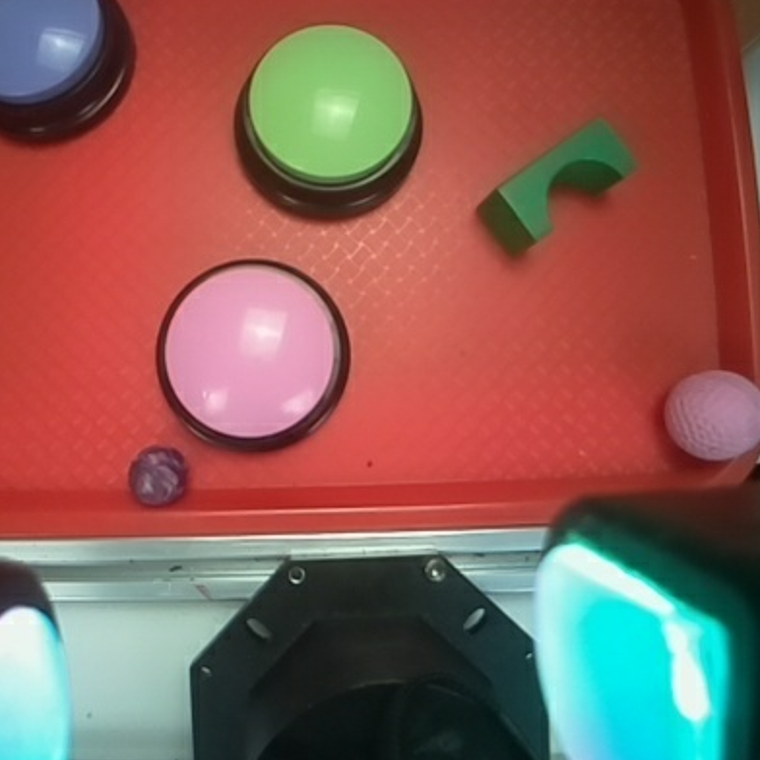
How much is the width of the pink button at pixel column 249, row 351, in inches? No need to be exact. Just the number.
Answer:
3
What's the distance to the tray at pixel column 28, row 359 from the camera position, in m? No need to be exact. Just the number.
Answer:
0.30
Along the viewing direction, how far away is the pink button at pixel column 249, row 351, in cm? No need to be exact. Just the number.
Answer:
27
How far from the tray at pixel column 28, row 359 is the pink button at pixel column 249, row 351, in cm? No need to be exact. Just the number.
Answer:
11
